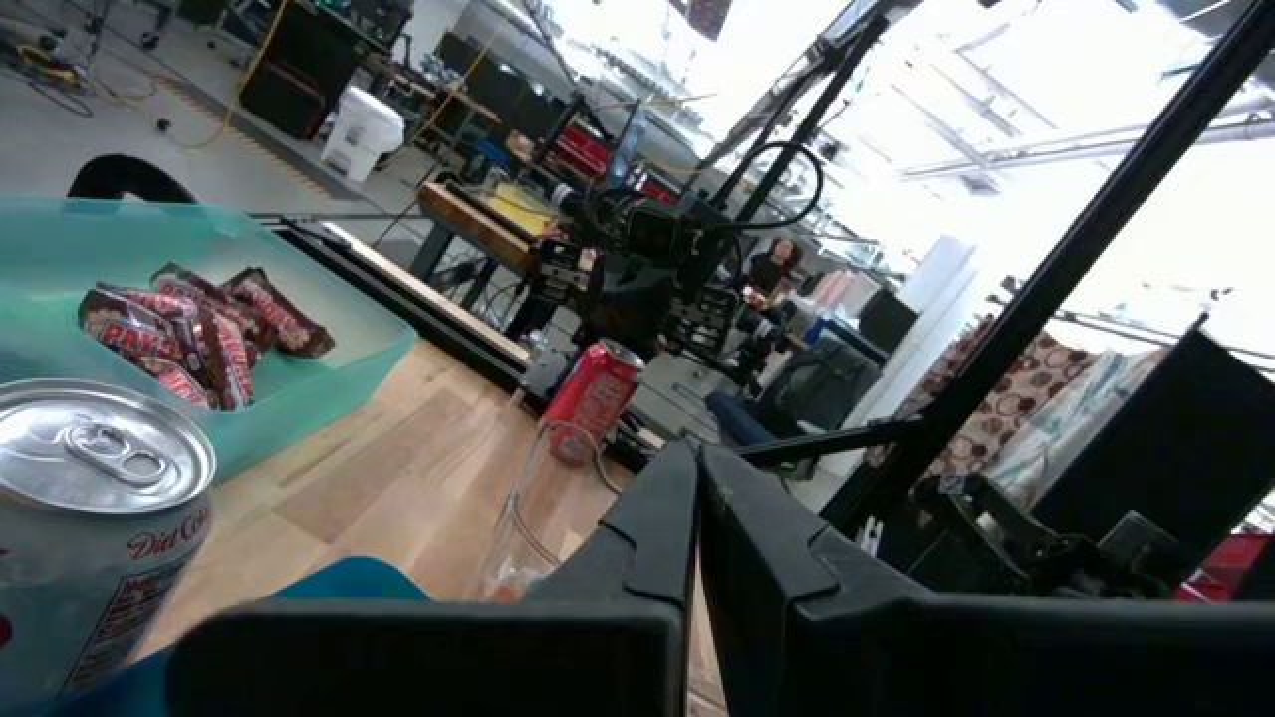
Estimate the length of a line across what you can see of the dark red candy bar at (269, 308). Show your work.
Real size ≈ 9.1 cm
Edges: (235, 276), (319, 355)
Size in pixels = √((319 − 235)² + (355 − 276)²) = 115 px
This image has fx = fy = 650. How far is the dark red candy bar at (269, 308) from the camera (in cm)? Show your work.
Distance = focal length × real size / size in pixels = 650 × 9.1 / 115 = 51.4 cm
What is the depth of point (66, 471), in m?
0.157
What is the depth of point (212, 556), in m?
0.311
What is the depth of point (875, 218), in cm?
497.2
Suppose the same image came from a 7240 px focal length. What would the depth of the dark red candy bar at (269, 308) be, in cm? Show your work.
Distance = focal length × real size / size in pixels = 7240 × 9.1 / 115 = 572.9 cm
